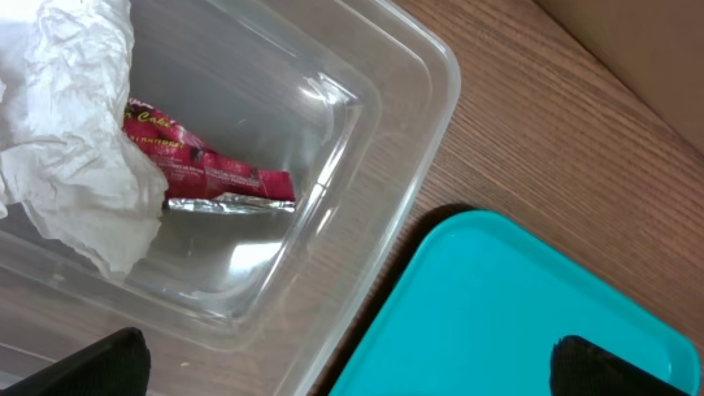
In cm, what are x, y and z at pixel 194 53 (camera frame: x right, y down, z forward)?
(-9.0, -8.2, 24.0)

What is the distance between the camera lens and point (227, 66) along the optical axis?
24.6 centimetres

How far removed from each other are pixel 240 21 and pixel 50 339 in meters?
0.212

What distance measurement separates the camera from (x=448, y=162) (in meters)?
0.292

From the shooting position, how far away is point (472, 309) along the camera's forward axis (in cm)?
30.9

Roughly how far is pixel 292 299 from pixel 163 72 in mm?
156

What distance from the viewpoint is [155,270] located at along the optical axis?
24.6cm

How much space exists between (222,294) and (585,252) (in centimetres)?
27.7

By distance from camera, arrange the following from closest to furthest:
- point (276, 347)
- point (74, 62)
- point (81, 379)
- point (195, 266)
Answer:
point (81, 379) < point (74, 62) < point (195, 266) < point (276, 347)

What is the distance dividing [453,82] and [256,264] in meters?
0.162

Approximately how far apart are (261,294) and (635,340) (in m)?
0.320

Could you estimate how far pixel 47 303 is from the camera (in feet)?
0.765

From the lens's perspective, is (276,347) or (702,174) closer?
(276,347)

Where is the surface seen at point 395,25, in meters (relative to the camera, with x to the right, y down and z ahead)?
(0.017, -0.068, 0.167)

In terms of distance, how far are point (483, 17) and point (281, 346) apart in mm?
259

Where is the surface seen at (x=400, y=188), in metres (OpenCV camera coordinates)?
(0.021, -0.004, 0.181)

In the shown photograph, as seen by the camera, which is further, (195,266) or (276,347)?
(276,347)

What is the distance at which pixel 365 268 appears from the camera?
0.572ft

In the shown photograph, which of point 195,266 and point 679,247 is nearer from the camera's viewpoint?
point 195,266

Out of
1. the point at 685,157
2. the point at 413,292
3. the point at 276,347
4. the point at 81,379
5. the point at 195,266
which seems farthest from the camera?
the point at 685,157

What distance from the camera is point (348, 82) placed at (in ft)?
0.871

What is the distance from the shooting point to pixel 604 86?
0.321 metres

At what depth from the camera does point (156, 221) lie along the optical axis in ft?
0.708
